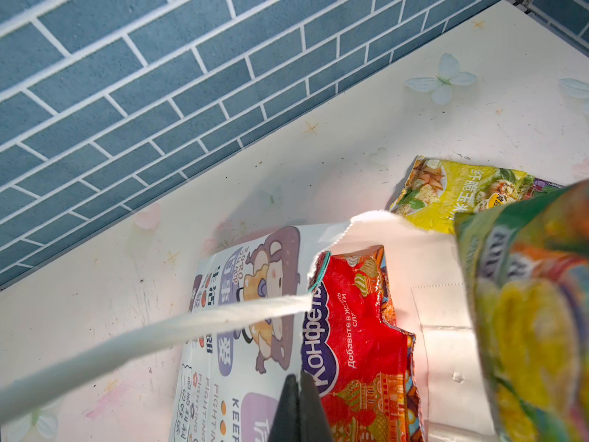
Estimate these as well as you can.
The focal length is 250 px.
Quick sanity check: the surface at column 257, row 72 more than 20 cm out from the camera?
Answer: yes
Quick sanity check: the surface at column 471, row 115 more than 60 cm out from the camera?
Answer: no
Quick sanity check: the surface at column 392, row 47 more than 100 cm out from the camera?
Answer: no
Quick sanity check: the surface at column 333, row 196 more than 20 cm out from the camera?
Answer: yes
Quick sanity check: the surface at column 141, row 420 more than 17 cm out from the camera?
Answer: yes
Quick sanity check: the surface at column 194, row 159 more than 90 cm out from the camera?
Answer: no
